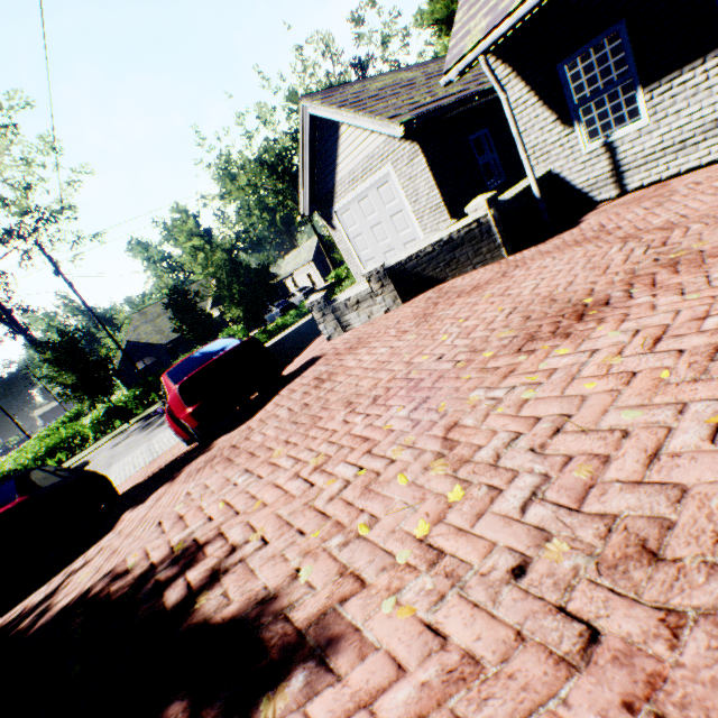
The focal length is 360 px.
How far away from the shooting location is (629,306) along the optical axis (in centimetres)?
301

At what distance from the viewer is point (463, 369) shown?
132 inches

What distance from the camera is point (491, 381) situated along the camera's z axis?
2934 mm

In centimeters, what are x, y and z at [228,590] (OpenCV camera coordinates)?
(-87, 154, 238)

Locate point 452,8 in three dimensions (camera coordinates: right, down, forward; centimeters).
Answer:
(500, -1872, 1917)

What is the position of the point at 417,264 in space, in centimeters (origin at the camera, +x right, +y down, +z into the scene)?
(109, -176, 666)

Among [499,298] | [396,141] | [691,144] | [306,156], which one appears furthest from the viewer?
[306,156]

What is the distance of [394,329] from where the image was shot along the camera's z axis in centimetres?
575

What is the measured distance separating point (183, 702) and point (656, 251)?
17.5ft

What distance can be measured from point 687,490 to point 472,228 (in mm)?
5758

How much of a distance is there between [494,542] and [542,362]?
1.62 m

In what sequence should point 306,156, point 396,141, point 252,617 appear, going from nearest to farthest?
1. point 252,617
2. point 396,141
3. point 306,156

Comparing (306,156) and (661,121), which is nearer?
(661,121)

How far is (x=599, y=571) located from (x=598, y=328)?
2.12 meters

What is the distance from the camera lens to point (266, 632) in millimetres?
1938

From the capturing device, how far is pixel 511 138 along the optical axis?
11.4 m

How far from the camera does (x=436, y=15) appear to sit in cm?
1941

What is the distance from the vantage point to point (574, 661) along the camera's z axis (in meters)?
1.20

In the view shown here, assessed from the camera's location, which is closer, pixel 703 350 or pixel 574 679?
pixel 574 679

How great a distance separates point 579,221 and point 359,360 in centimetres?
497

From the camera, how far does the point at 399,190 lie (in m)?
10.3

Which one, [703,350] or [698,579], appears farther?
[703,350]

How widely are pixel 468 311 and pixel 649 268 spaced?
1862 mm
